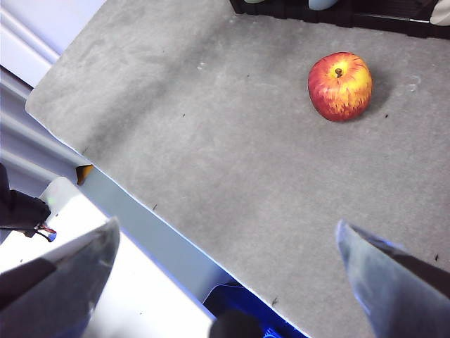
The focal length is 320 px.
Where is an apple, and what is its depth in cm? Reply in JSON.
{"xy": [339, 79], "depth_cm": 35.3}
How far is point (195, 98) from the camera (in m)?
0.528
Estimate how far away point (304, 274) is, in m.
0.341
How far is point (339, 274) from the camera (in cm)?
32.7
